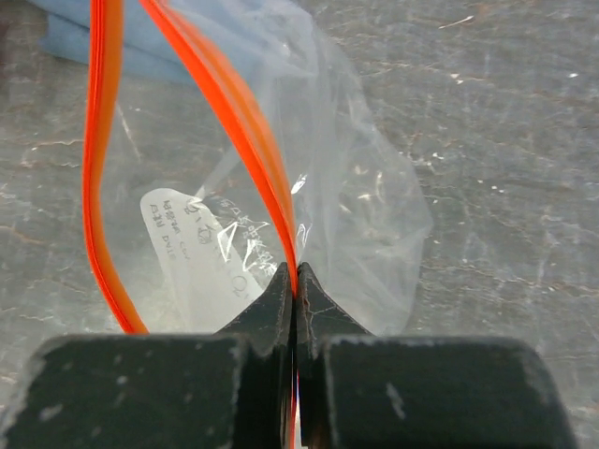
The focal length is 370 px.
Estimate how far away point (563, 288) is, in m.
0.320
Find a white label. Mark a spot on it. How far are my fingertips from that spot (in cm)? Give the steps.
Where the fingertips would meet: at (294, 267), depth ≈ 14.9 cm
White label: at (200, 262), depth ≈ 32.3 cm
Ahead = object depth − fingertip depth = 32.3 − 14.9 = 17.4 cm
Right of the fingertips ≈ -8.5 cm
Down from the fingertips ≈ 1.6 cm
Straight-line distance = √(ahead² + right² + down²) = √(17.4² + (-8.5)² + 1.6²) = 19.4 cm
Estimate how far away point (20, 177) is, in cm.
33.6
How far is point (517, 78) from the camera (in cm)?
33.7
